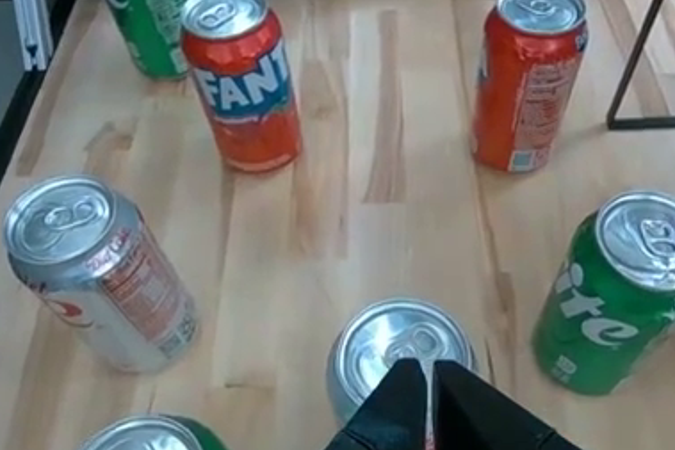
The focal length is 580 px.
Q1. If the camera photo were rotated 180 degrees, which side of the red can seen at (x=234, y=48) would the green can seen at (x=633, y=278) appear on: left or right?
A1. left

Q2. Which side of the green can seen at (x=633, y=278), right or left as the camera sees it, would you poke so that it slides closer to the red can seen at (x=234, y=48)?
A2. right

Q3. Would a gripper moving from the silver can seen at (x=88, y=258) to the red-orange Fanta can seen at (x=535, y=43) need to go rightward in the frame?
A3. yes

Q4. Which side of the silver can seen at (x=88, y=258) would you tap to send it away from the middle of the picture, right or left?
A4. right

